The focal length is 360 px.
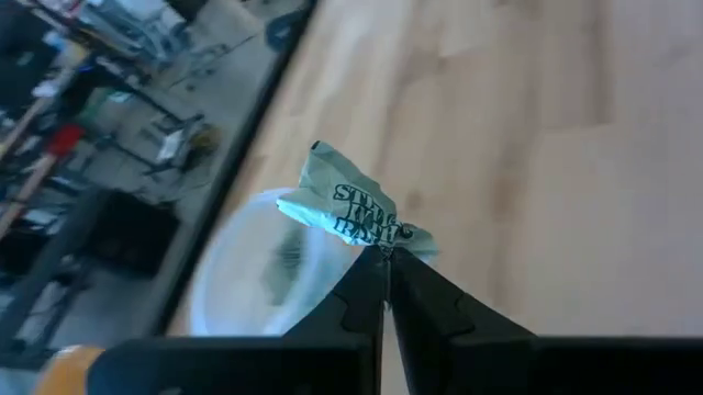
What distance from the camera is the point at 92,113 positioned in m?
3.289

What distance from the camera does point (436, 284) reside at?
79 mm

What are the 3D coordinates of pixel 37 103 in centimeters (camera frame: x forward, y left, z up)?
(258.0, 232.2, 71.2)

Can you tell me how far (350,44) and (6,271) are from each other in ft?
10.010

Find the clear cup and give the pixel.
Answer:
(258, 269)

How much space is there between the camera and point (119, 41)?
363.6cm

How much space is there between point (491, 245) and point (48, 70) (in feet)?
11.368

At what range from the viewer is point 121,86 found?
3031mm

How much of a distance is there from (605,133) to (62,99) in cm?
356.9

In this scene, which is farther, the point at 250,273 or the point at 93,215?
the point at 93,215

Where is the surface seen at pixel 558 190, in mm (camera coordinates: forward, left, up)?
(209, -121, 6)

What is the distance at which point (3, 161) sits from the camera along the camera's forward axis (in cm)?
249.9

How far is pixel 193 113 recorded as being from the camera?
338.8 cm

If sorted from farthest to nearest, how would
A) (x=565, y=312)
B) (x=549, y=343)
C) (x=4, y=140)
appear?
(x=4, y=140)
(x=565, y=312)
(x=549, y=343)

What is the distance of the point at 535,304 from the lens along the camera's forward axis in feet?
0.615

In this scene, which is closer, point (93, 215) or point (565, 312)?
point (565, 312)

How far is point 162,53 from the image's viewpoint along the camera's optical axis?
3.908 metres

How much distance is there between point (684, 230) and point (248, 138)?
1.491 ft
